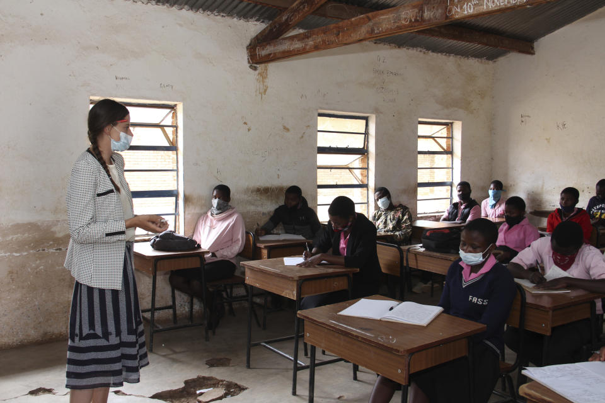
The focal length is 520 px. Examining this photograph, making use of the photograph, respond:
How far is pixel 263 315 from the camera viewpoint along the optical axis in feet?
17.3

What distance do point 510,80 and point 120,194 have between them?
6986 millimetres

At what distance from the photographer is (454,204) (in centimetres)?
721

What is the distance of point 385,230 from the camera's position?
629 centimetres

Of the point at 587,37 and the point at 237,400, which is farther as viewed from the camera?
the point at 587,37

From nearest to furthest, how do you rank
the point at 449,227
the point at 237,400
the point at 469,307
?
the point at 469,307 → the point at 237,400 → the point at 449,227

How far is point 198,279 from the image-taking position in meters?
4.89

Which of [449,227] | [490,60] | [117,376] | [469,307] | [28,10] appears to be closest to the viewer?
[117,376]

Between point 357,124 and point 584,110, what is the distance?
121 inches

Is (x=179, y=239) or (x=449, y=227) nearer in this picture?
(x=179, y=239)

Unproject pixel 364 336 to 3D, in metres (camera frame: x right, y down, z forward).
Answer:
(0.27, 0.58, 2.26)

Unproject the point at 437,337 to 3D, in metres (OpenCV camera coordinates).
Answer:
(0.57, 0.58, 2.21)

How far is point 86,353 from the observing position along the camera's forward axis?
2.26 m

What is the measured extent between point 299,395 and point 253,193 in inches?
109

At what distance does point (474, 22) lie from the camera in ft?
21.6

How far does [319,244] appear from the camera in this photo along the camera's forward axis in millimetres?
4250

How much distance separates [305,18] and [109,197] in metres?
4.16

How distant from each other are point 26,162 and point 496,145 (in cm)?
649

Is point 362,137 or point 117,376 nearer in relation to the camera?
point 117,376

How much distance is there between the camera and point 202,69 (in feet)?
17.6

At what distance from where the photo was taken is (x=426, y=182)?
7562 mm

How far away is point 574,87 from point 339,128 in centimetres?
330

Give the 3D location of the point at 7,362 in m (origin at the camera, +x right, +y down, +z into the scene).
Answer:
(-2.32, 1.27, 4.12)
